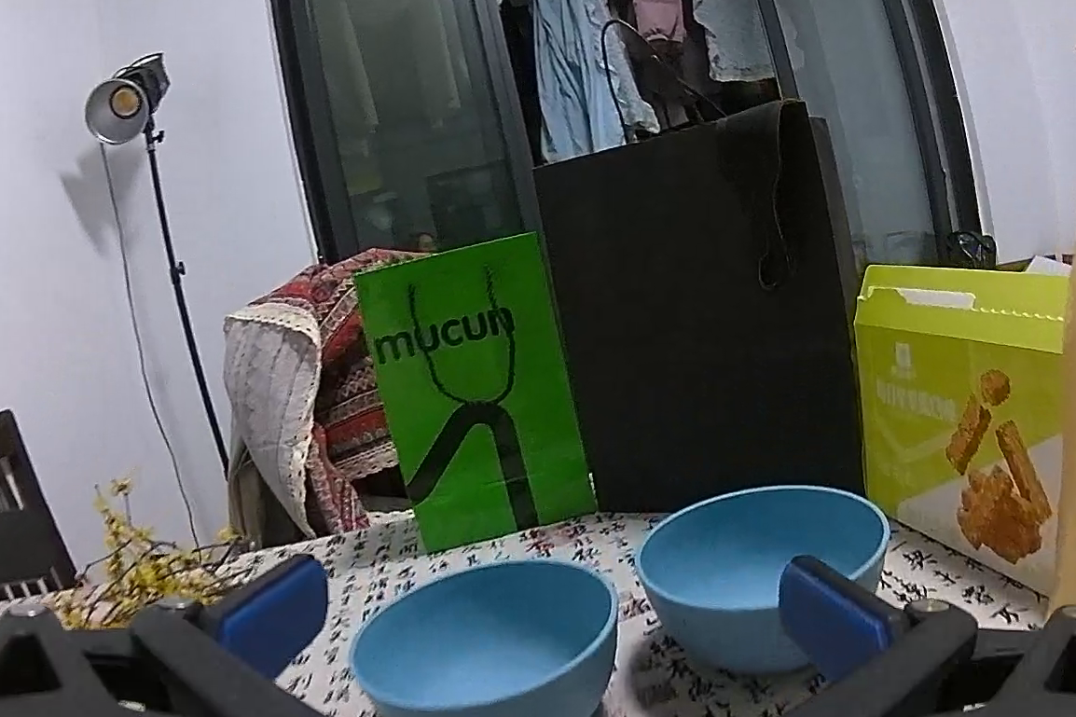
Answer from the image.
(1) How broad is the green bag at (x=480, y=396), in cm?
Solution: About 17.5 centimetres.
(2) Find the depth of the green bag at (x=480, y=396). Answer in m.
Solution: About 0.642 metres.
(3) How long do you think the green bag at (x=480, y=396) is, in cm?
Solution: About 27.7 centimetres.
